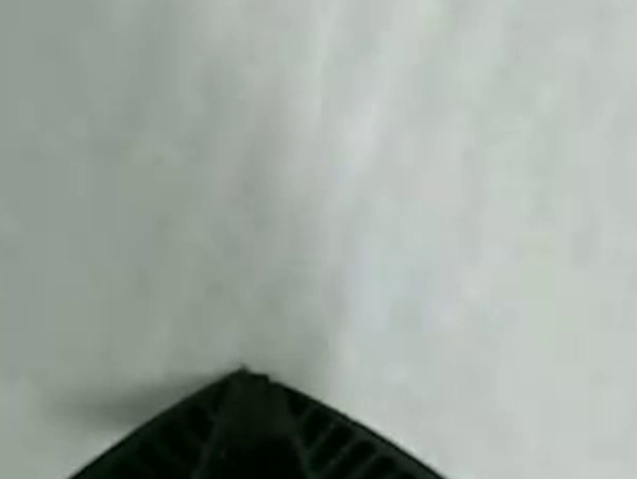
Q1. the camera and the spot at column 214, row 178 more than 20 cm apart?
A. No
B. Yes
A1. A

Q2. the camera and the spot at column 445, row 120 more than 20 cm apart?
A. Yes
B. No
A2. B

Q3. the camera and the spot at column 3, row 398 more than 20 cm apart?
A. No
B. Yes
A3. A

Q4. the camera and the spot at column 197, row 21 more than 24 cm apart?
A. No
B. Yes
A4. A

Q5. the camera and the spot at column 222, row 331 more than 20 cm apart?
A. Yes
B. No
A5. B

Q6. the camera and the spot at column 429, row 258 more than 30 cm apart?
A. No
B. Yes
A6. A

